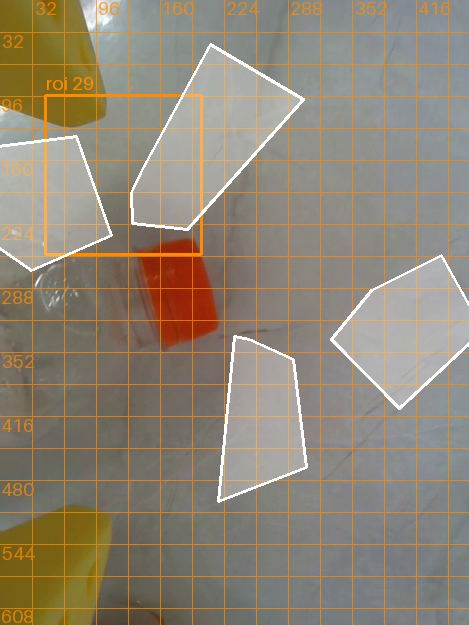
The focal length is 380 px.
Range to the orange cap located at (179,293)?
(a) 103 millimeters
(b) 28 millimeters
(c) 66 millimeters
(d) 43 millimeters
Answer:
(a)
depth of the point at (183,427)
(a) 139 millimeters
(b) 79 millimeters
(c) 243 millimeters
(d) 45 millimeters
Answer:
(a)
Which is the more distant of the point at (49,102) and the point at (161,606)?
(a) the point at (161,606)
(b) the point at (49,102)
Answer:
(a)
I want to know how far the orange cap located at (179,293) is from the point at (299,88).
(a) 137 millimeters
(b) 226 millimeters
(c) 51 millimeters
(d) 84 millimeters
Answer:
(d)
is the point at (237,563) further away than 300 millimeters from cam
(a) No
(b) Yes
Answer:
(a)
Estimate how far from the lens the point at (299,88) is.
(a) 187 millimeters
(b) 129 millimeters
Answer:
(b)
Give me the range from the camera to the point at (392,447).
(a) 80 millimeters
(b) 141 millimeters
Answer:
(b)
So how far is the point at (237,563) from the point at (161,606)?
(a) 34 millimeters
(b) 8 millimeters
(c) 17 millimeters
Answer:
(a)
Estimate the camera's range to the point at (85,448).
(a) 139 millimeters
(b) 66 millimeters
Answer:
(a)
